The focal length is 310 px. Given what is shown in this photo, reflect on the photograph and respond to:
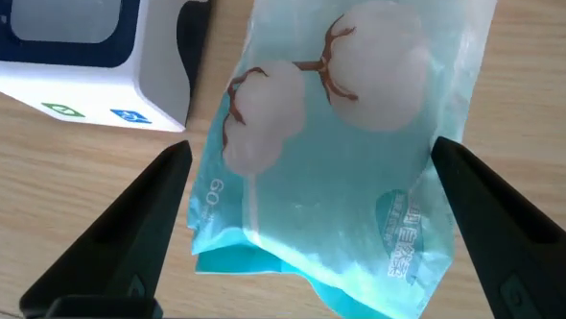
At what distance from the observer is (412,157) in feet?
0.38

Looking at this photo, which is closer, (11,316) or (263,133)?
(263,133)

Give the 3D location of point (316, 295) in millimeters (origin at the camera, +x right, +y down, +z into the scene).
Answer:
(17, 72, 164)

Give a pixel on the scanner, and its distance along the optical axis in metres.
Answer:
(71,47), 0.145 metres

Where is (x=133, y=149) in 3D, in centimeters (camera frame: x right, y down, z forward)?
(-9.4, -0.6, 19.9)

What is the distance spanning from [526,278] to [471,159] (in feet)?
0.13

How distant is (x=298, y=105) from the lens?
0.403ft

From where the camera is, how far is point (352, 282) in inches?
4.42

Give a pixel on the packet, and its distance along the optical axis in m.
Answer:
[340,162], 0.116 m

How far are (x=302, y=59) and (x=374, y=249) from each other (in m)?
0.08

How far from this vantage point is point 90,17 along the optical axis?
5.82 inches

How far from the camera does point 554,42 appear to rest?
165mm

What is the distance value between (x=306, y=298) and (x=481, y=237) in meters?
0.10

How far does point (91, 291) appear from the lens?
63mm

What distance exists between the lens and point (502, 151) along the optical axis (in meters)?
0.16

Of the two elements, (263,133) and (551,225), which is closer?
(551,225)

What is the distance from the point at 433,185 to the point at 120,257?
0.10 meters

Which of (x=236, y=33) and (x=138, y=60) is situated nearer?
(x=138, y=60)

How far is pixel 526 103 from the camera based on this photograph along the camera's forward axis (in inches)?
6.44
